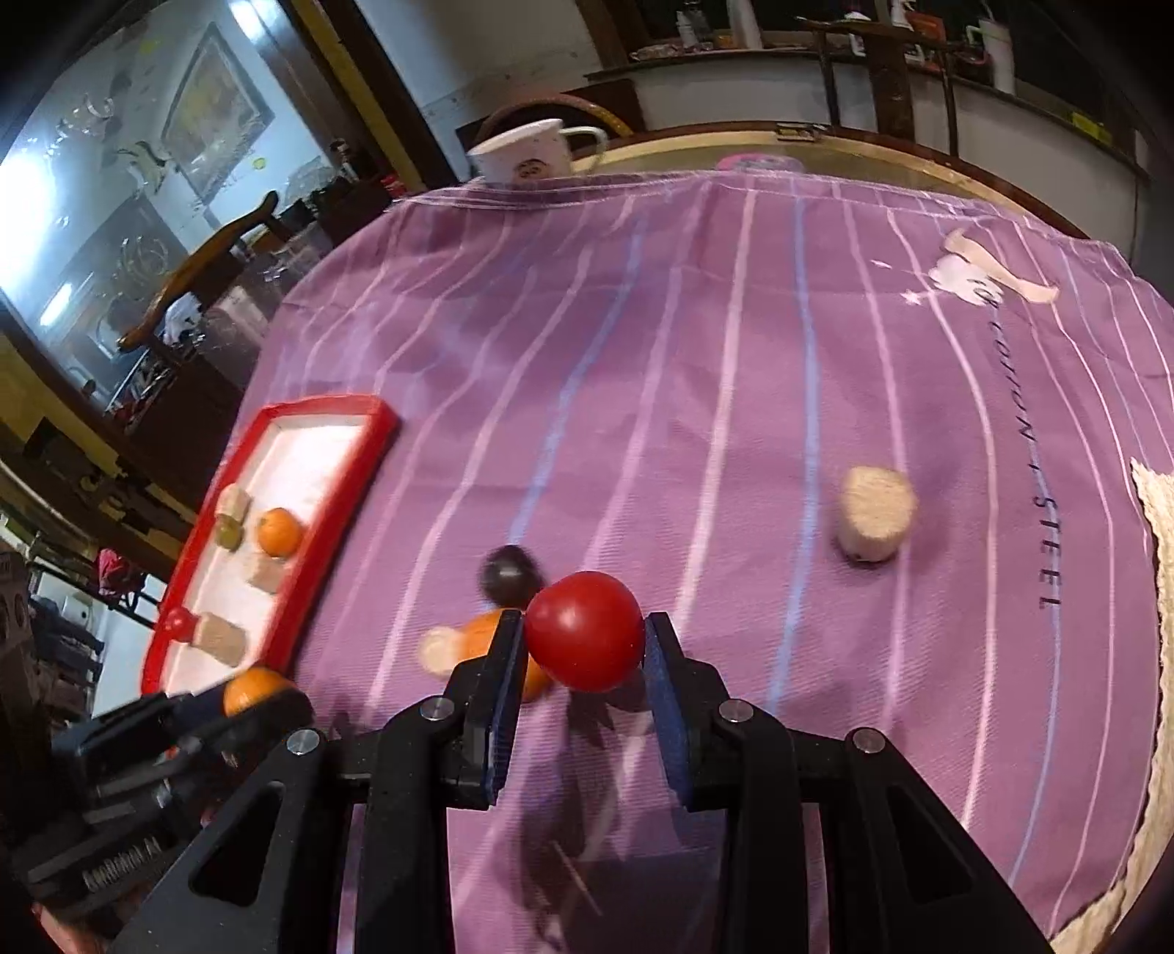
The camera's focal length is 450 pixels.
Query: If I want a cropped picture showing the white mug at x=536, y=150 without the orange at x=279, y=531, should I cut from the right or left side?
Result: left
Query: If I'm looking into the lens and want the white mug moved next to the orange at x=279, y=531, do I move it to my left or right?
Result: right
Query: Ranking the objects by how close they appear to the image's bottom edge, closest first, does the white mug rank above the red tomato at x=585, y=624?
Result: no
